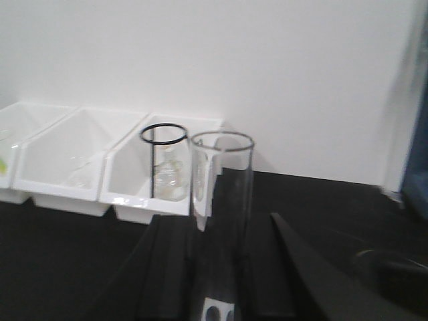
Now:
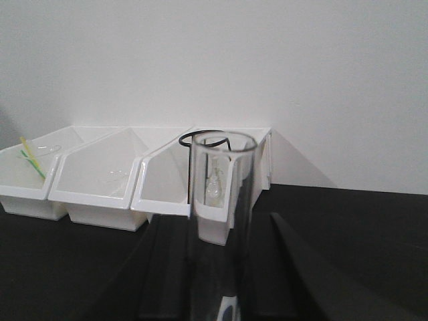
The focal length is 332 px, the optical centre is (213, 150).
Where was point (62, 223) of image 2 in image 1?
[26, 206]
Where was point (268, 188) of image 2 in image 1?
[221, 173]
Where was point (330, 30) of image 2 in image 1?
[280, 39]
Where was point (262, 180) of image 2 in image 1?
[216, 167]
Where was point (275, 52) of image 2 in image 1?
[231, 52]
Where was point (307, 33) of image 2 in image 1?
[260, 38]
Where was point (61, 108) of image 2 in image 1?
[10, 83]
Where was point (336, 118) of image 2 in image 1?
[280, 114]
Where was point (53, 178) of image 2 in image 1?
[16, 167]
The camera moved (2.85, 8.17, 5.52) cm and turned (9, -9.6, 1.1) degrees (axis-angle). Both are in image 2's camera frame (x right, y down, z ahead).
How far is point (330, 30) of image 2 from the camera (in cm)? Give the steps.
Same point in image 1: (280, 39)
Lens distortion: small
With the camera's turn undone = (280, 39) rotated by (-9, 9.6, -1.1) degrees = (335, 89)
Shift in y = 89 - 30 = 59 px
Pixels from centre = 89 - 150 = -61 px
Depth = (focal length * move down - pixels from centre * move ahead) / shift = (332 * 8.17 - (-61) * 5.52) / 59 = (2712.44 - (-336.72)) / 59 = 3049.16 / 59 = 51.7 cm
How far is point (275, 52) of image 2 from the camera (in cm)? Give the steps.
Same point in image 1: (231, 52)
Lens distortion: small
With the camera's turn undone = (231, 52) rotated by (-9, 9.6, -1.1) degrees = (285, 104)
Shift in y = 104 - 52 = 52 px
Pixels from centre = 104 - 150 = -46 px
Depth = (focal length * move down - pixels from centre * move ahead) / shift = (332 * 8.17 - (-46) * 5.52) / 52 = (2712.44 - (-253.92)) / 52 = 2966.36 / 52 = 57.0 cm
